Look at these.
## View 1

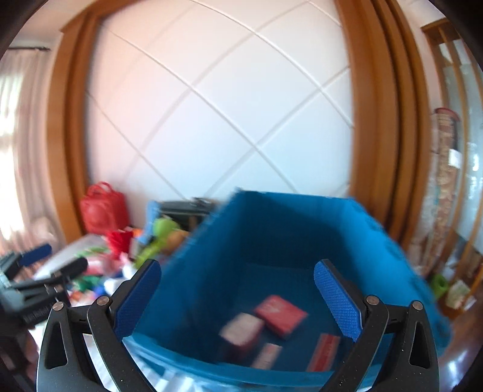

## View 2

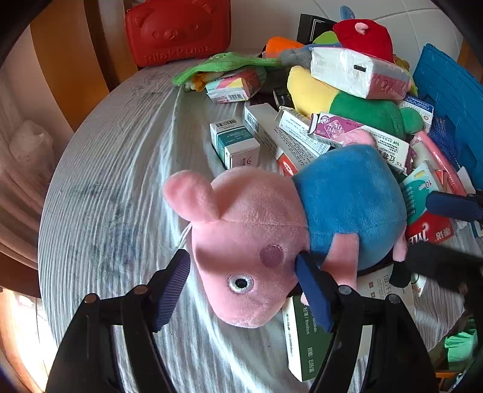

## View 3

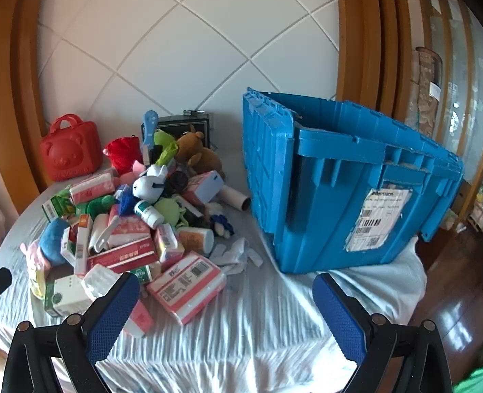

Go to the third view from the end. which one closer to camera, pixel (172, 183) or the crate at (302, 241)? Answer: It's the crate at (302, 241).
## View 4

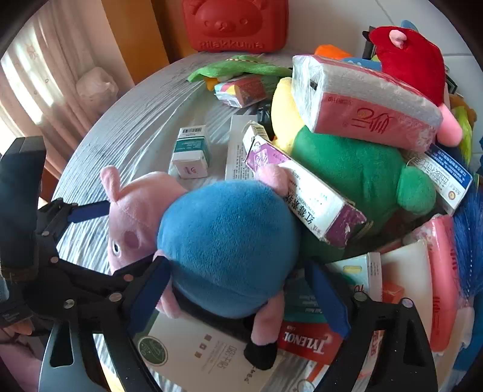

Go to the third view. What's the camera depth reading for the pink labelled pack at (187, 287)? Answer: The pink labelled pack at (187, 287) sits about 30.6 centimetres away.
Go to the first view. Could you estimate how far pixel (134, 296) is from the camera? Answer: 7.4 centimetres from the camera.
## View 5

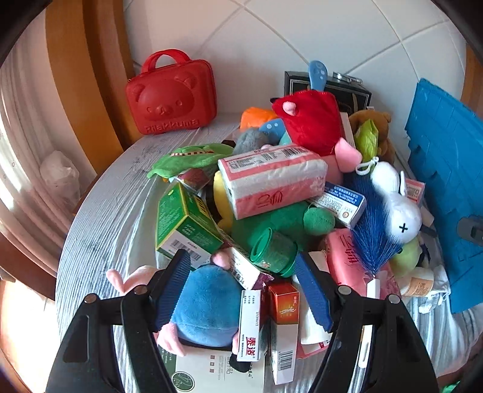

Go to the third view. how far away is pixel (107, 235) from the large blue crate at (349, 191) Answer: Just about 39.8 centimetres.
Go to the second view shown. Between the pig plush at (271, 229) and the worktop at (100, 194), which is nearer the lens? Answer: The pig plush, I think.
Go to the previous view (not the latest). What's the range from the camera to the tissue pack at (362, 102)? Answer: The tissue pack at (362, 102) sits about 8.2 centimetres away.
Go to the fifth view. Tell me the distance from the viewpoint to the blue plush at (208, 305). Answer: The depth is 16.2 centimetres.
